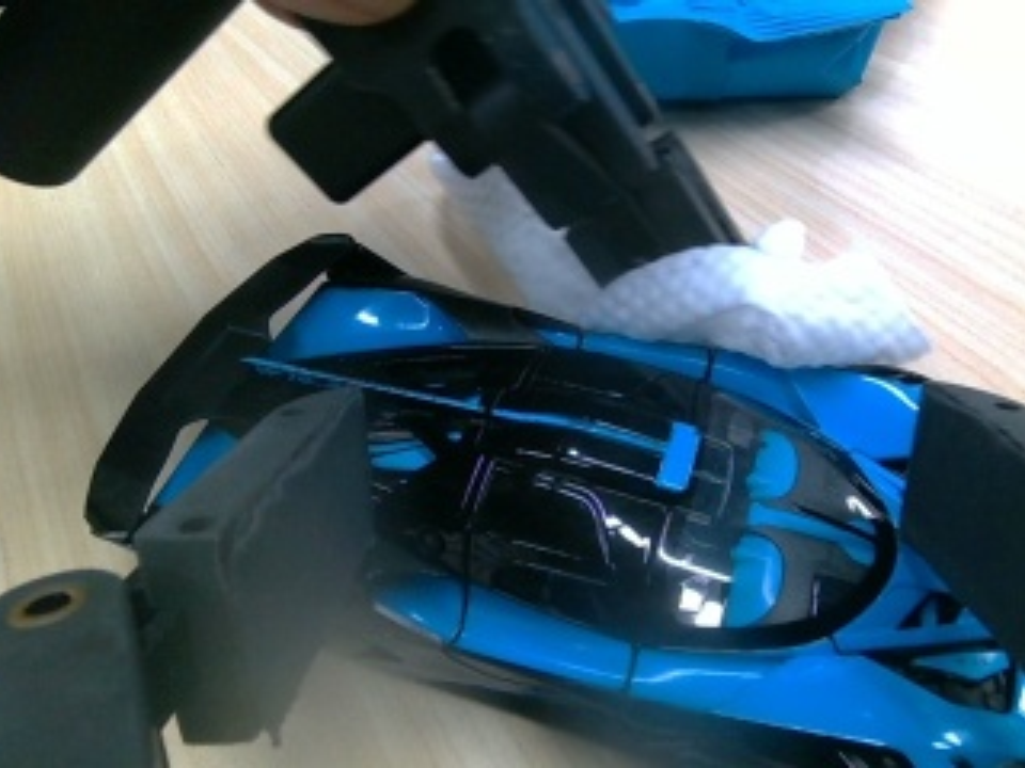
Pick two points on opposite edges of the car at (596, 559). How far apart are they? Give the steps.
Actual size ≈ 5.8 cm
Endpoints: (563, 700), (649, 342)
Size in pixels = sqrt((649 - 563)^2 + (700 - 342)^2) = 368 px
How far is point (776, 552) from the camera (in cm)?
9.8
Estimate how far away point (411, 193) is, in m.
0.205
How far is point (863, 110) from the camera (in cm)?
21.6
